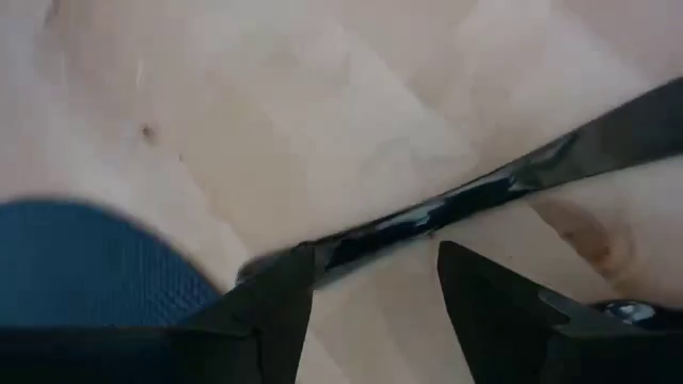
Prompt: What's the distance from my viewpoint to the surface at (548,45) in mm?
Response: The distance from the camera to the surface at (548,45) comes out to 102 mm.

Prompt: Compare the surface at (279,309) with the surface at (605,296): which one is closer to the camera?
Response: Comparing how far the surface at (279,309) and the surface at (605,296) are from the camera, the nearer is the surface at (279,309).

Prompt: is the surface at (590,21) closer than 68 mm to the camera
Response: No

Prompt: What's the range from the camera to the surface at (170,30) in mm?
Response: From the viewpoint of this photo, the surface at (170,30) is 155 mm away.

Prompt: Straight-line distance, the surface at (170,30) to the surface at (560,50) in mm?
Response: A straight line from the surface at (170,30) to the surface at (560,50) would be 156 mm long.

